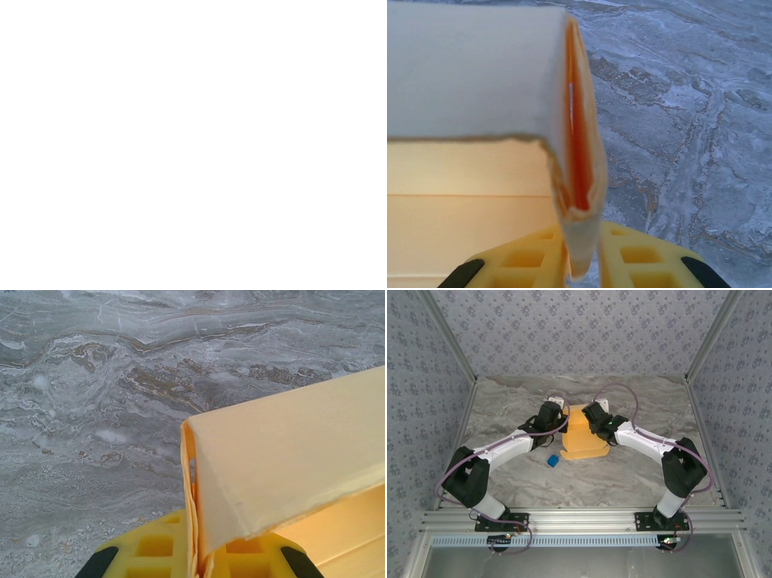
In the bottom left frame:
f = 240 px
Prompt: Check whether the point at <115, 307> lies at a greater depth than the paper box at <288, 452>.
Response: Yes

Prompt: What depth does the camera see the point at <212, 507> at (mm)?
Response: ~70 millimeters

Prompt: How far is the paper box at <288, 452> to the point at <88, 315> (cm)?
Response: ~35.5 centimeters

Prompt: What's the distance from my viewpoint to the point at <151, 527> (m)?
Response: ~0.075 meters

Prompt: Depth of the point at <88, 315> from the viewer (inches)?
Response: ~12.8 inches

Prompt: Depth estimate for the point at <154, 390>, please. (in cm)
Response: ~28.4 centimeters

